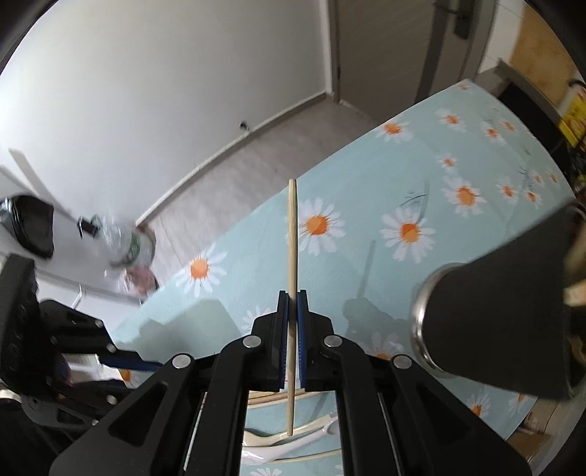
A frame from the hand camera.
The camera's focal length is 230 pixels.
Identify the one closer to the camera: the point at (137, 328) or the point at (195, 77).
The point at (137, 328)
Depth estimate for the point at (240, 224), please.
Approximately 0.228 m
I'd like the distance from the camera to the point at (323, 140).
Approximately 1.361 m
Where along the depth axis is the point at (326, 101), counting from the camera?
Approximately 1.499 m
distance the point at (240, 224) and the point at (323, 140)
Approximately 1.333 m
